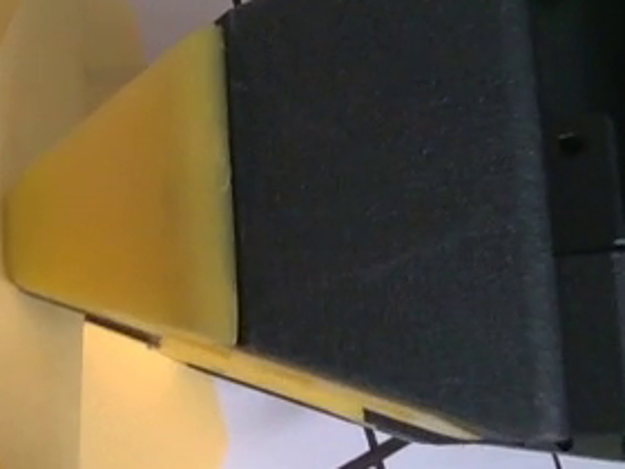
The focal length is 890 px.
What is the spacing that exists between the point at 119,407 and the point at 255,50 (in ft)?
0.290

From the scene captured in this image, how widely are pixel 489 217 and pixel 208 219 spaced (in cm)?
2.9

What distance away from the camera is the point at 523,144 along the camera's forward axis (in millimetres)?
99

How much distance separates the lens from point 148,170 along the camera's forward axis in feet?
0.331

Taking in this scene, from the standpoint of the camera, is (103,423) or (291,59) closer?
(291,59)

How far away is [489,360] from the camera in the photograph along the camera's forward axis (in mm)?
97

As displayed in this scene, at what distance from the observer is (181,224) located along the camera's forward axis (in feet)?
0.320

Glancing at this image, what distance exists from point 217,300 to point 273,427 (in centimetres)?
10.8

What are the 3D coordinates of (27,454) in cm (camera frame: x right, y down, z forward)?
(-3.9, 3.1, 11.7)

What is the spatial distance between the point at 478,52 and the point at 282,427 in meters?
0.120

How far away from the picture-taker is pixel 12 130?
12.5 cm

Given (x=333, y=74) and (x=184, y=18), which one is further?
(x=184, y=18)

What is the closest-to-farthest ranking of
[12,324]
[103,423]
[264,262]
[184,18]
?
[264,262] → [12,324] → [103,423] → [184,18]

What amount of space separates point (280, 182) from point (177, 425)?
0.091m

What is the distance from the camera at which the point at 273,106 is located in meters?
0.098

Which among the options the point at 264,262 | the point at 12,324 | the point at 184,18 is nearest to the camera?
the point at 264,262

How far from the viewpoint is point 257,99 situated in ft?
0.320

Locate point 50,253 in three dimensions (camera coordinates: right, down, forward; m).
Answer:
(-0.034, 0.002, 0.111)

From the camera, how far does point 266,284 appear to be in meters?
0.095

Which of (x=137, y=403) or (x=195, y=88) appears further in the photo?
(x=137, y=403)

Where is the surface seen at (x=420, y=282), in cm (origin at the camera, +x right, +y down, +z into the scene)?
(1.1, 0.5, 9.7)

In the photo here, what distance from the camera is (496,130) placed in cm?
9.9
